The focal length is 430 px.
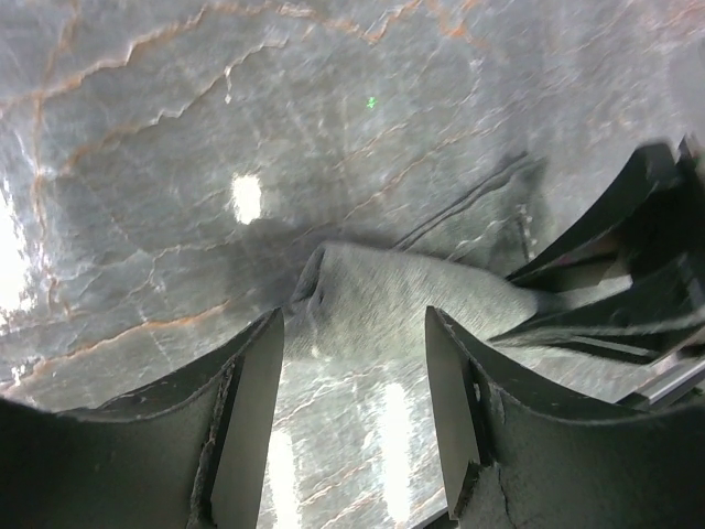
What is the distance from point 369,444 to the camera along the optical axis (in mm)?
245

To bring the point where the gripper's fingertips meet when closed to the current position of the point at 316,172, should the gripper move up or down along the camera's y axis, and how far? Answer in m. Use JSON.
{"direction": "up", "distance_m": 0.059}

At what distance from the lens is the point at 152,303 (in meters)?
0.164

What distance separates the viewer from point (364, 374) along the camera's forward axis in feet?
0.755

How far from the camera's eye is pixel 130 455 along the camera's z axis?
0.168 feet

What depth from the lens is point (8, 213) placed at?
0.443 ft

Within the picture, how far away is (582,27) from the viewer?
0.842 feet

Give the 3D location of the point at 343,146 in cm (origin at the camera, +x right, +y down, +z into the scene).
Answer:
(-0.7, -5.3, 19.1)

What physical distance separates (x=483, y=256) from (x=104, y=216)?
19.6 cm

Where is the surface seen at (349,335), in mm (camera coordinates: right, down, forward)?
(-4, 31, 194)

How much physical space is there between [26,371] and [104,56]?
11.0 centimetres

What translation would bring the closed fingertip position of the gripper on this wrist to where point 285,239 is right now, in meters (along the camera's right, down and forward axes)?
(-0.030, -0.030, 0.038)

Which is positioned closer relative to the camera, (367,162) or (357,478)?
(367,162)

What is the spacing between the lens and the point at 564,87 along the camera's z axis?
261 millimetres

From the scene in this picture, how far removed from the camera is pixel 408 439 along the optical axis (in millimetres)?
261

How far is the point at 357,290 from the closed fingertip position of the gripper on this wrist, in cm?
4.0

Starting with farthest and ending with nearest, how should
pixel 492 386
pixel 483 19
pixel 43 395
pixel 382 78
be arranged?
1. pixel 483 19
2. pixel 382 78
3. pixel 43 395
4. pixel 492 386

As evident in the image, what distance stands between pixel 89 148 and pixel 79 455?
0.127 m

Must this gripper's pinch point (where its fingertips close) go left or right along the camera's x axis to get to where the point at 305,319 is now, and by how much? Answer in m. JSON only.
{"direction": "left", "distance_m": 0.021}

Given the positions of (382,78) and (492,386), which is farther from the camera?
(382,78)

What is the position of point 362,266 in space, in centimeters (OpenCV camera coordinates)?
(0.2, 0.0, 19.0)

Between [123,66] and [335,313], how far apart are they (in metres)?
0.119

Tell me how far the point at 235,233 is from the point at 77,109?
0.218ft

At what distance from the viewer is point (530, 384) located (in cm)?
8.4

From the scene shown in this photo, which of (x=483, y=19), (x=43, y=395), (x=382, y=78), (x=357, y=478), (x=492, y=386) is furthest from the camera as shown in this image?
(x=357, y=478)

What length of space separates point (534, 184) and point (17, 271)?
26.1 centimetres
